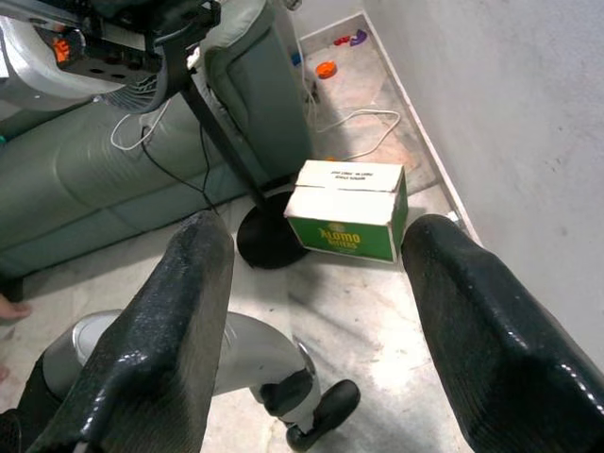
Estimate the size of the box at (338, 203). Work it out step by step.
True span ≈ 28.3 cm
Endpoints: (291, 196), (406, 215)
Apparent span = √((406 − 291)² + (215 − 196)²) = 117 px
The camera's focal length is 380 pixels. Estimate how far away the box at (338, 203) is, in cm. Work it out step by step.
Depth = focal length × true span / apparent span = 380 × 28.3 / 117 = 91.9 cm
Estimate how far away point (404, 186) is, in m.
0.927
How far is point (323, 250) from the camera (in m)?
0.999
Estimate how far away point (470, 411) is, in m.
0.068
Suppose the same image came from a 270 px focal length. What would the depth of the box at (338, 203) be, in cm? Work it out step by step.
Depth = focal length × true span / apparent span = 270 × 28.3 / 117 = 65.3 cm
